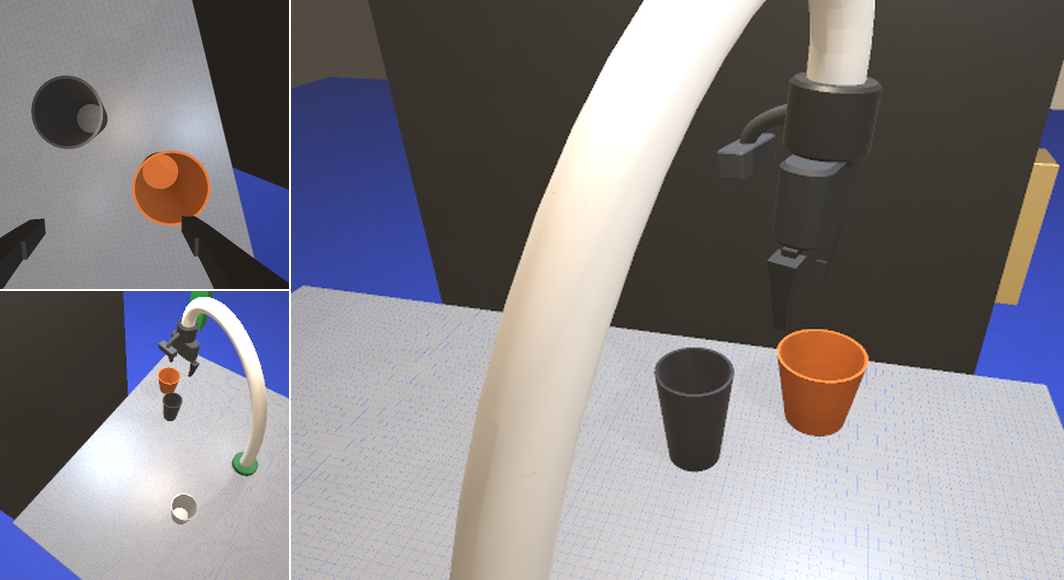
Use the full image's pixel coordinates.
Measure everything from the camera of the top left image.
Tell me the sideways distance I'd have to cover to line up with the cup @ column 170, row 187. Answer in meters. 0.080 meters to the right
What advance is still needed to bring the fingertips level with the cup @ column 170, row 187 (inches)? 6.3 inches
